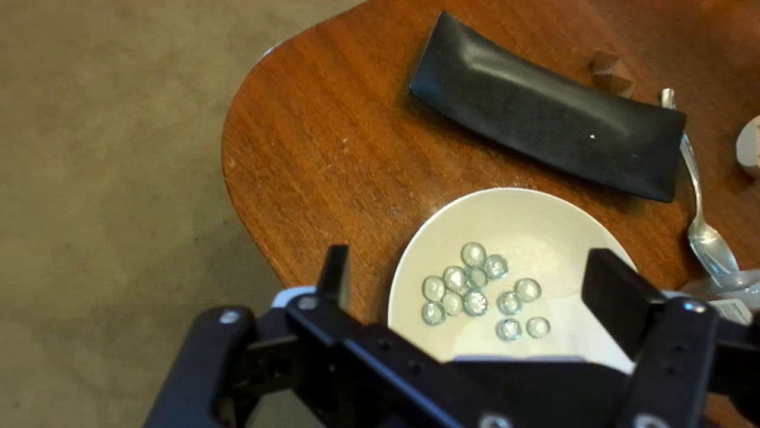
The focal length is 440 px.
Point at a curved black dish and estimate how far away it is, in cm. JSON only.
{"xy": [547, 113], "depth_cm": 41.1}
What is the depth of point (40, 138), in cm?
111.8
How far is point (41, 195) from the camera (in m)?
1.078
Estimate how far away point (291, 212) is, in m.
0.372
